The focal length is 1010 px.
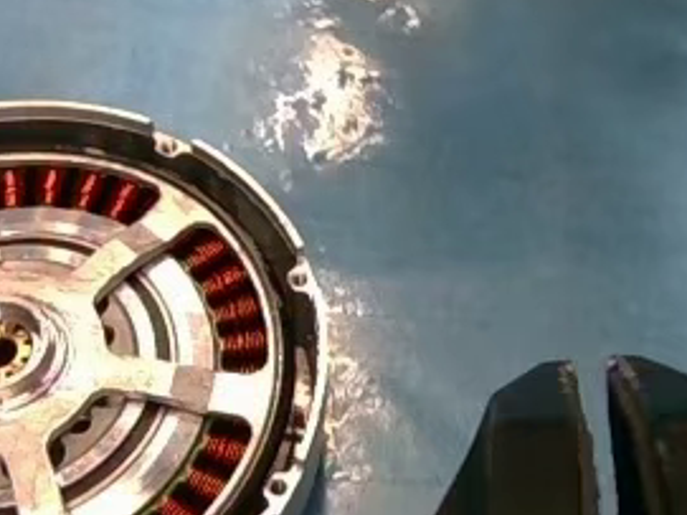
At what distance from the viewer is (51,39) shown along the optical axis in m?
0.227

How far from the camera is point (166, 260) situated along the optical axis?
0.570 ft

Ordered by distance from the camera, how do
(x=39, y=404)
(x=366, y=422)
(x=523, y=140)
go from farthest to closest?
1. (x=523, y=140)
2. (x=366, y=422)
3. (x=39, y=404)

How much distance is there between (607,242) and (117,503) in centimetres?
11.0

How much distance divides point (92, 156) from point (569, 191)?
0.317ft

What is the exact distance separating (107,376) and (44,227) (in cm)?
2.9

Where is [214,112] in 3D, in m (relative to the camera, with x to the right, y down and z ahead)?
(-0.027, -0.031, 0.220)

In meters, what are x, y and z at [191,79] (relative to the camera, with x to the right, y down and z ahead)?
(-0.032, -0.038, 0.224)

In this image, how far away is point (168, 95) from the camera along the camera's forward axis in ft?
0.728

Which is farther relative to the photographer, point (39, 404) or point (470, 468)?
point (39, 404)

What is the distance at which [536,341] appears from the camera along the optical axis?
19.6 centimetres

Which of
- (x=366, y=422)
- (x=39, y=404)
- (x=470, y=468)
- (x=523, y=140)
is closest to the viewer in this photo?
(x=470, y=468)

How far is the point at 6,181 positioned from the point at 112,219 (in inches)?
0.74

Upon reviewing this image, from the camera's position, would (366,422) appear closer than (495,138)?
Yes

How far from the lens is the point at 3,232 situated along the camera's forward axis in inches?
6.82

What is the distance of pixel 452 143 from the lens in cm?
21.8

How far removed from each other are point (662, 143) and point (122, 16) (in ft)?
0.406

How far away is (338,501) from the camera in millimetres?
181

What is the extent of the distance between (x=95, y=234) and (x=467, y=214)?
75 millimetres

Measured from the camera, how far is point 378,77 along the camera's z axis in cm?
22.6

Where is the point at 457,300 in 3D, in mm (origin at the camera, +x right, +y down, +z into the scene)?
(23, 9, 200)

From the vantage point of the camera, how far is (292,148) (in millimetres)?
216

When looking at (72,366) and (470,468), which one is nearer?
(470,468)
